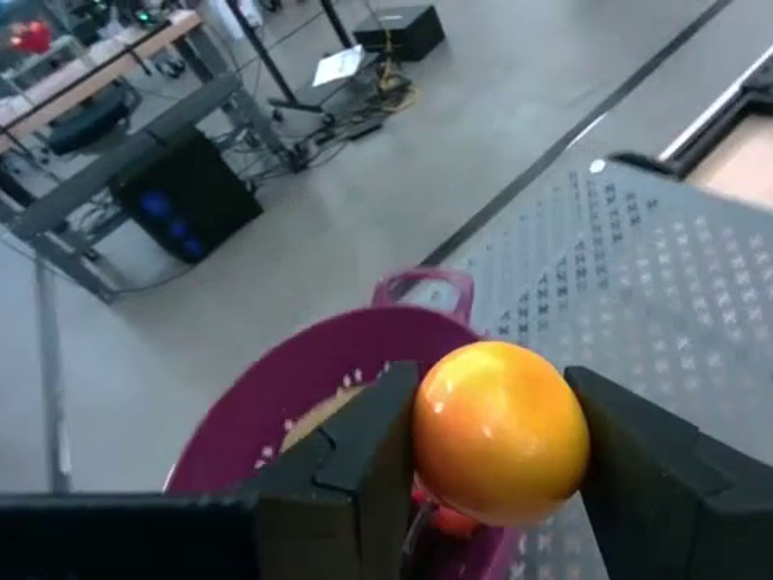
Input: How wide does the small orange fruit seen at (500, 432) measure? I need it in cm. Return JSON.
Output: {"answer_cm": 2.8}
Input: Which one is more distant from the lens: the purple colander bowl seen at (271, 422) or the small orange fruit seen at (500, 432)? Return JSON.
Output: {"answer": "purple colander bowl"}
